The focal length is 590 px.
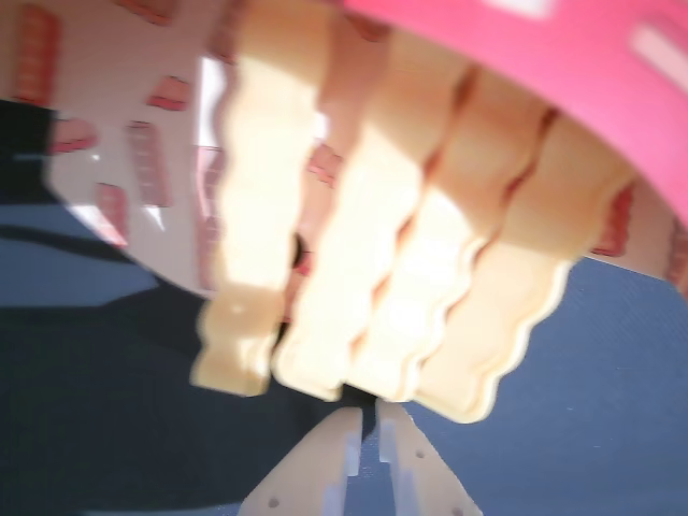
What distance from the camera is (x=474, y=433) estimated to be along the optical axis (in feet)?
0.445

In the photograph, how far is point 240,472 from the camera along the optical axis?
13.4 cm
